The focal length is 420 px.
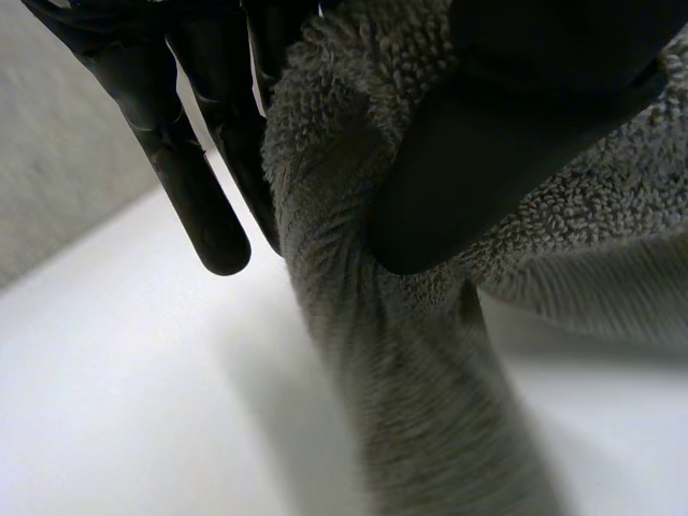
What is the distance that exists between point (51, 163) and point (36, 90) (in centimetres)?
8.4

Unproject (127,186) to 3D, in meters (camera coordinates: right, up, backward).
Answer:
(-0.298, 0.103, -0.575)

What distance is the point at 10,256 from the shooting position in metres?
0.524

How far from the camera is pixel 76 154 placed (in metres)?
0.532

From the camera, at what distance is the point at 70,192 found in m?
0.540

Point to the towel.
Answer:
(356, 214)

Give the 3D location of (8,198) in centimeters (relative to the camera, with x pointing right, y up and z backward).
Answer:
(-40.9, 7.7, -50.7)

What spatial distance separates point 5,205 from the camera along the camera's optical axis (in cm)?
50.8

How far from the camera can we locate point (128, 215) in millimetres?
555

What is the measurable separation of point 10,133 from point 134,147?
5.22 inches

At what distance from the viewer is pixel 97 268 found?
453 millimetres

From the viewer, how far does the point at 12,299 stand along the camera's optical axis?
0.483 metres

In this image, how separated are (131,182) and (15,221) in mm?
142

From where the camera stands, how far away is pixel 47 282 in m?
0.482

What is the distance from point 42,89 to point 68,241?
187mm
